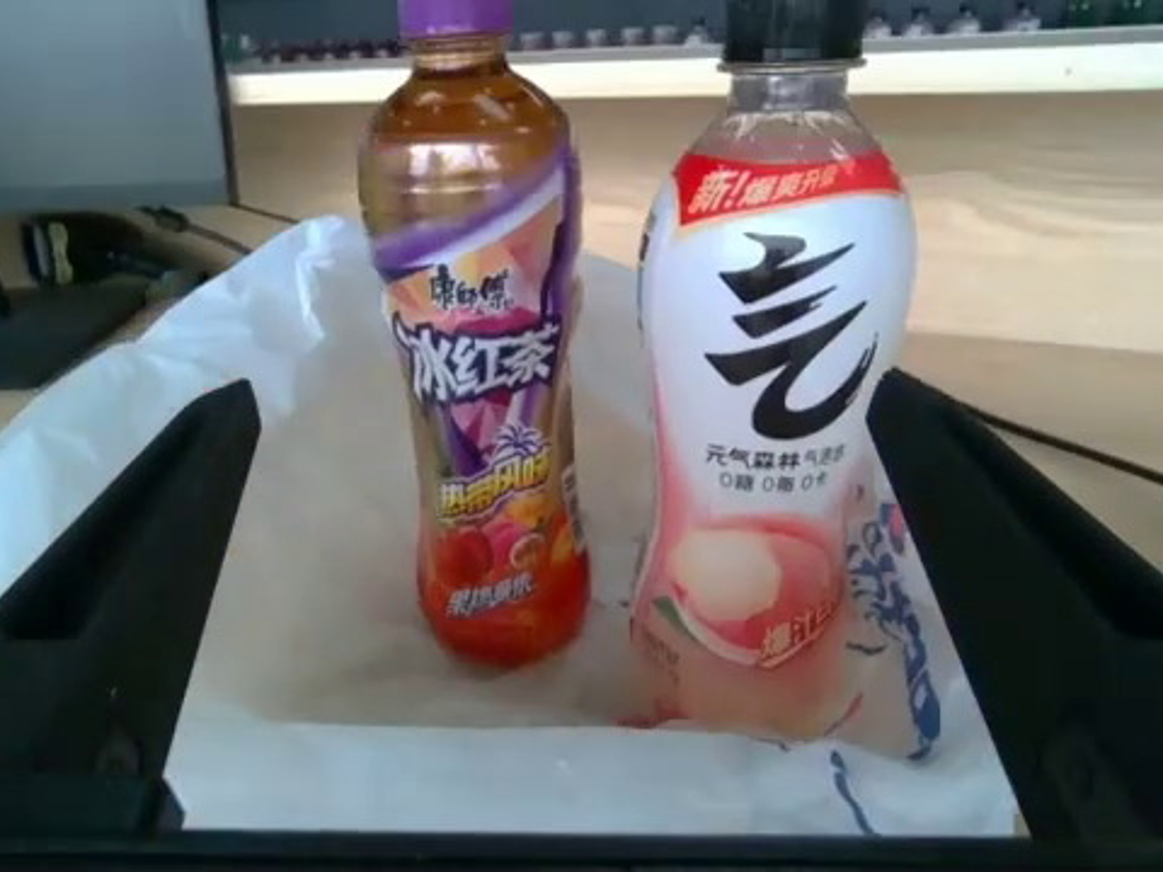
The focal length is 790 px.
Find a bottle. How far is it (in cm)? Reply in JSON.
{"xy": [468, 165], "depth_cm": 20.6}
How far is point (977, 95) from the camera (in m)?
0.452
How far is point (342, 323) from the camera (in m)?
0.285
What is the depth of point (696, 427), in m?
0.204
